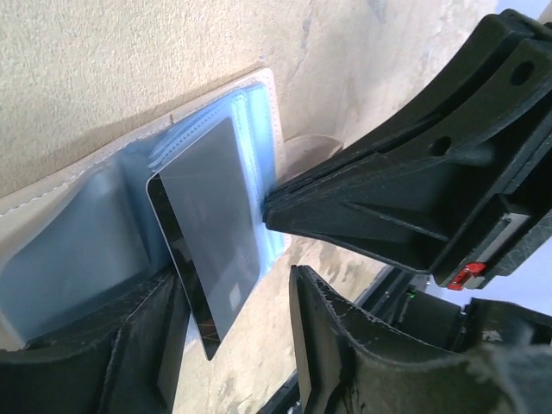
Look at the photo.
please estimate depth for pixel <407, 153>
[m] 0.148
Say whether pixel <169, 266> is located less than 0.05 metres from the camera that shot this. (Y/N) N.
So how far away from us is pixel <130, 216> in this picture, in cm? 12.1
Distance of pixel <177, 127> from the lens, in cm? 12.9
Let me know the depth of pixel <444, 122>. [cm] 14.3
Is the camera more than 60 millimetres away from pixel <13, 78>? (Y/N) Y.
